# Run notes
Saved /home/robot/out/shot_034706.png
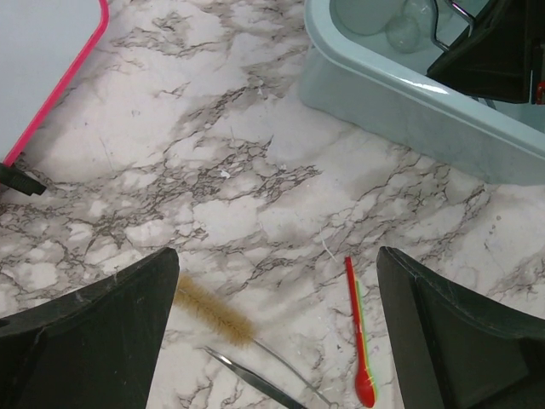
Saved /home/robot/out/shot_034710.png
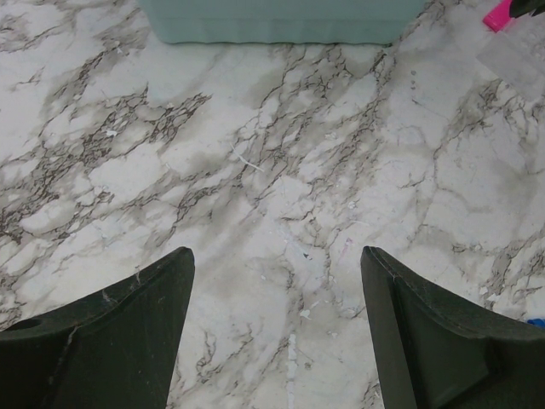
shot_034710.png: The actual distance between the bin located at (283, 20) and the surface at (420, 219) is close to 21.6 cm.
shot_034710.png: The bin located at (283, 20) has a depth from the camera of 33.2 cm.
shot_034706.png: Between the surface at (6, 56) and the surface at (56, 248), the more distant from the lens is the surface at (56, 248).
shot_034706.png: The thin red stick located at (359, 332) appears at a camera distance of 35.0 cm.
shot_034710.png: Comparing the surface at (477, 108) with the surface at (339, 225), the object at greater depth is the surface at (477, 108).
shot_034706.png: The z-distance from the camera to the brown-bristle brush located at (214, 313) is 33.3 cm.
